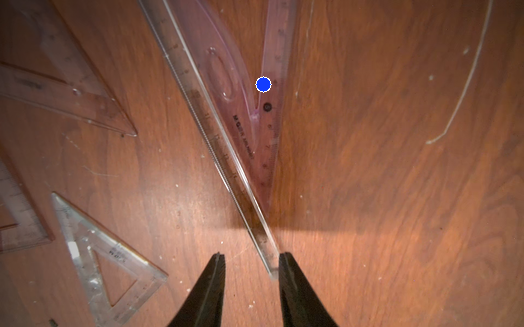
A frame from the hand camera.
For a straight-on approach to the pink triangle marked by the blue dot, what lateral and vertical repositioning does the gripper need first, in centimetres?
Just 0.3cm right and 7.9cm up.
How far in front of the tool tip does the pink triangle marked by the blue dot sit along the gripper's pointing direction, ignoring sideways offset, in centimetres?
The pink triangle marked by the blue dot is 3.1cm ahead.
